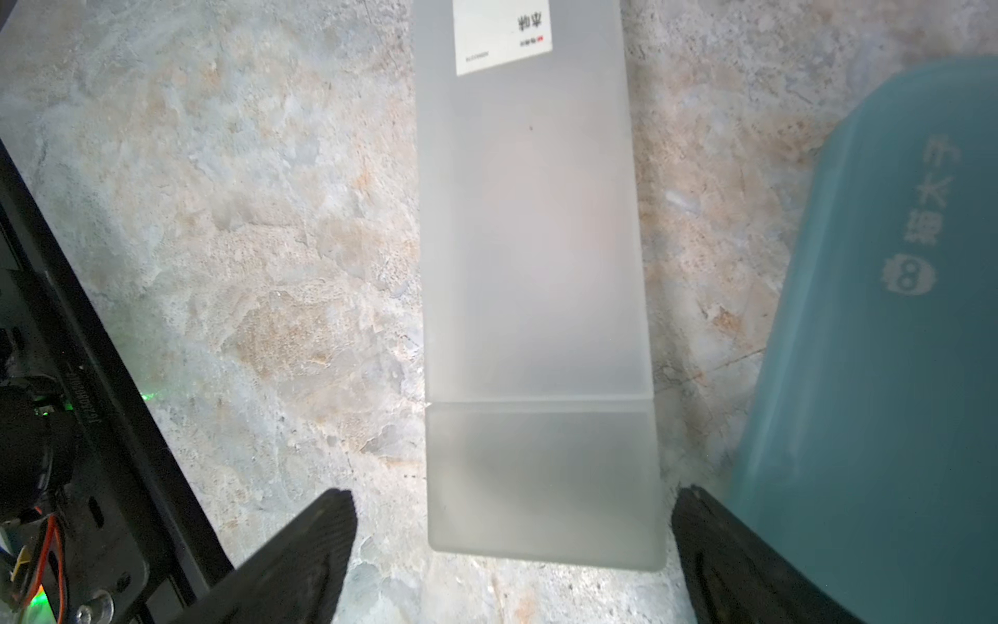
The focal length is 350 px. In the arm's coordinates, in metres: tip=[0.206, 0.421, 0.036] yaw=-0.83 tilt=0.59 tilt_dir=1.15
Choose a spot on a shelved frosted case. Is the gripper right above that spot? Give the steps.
Shelved frosted case: pixel (542, 445)
Going straight down, the gripper lands at: (525, 476)
Error right in the picture ≈ 0.006 m
Error up in the picture ≈ 0.009 m
Picture right, in the arm's axes = (cos(yaw), sin(yaw)) = (cos(-0.83), sin(-0.83)) = (0.675, -0.738)
Picture up, in the arm's axes = (-sin(yaw), cos(yaw)) = (0.738, 0.675)
Move = error right * picture right + error up * picture up = 0.006 * (0.675, -0.738) + 0.009 * (0.738, 0.675) = (0.011, 0.002) m
New position = tip + move = (0.206, 0.421) + (0.011, 0.002) = (0.217, 0.423) m
Length of the move = sqrt(0.011^2 + 0.002^2) = 0.011 m
Lined up (within 0.02 m)? 0.011 < 0.02, so yes
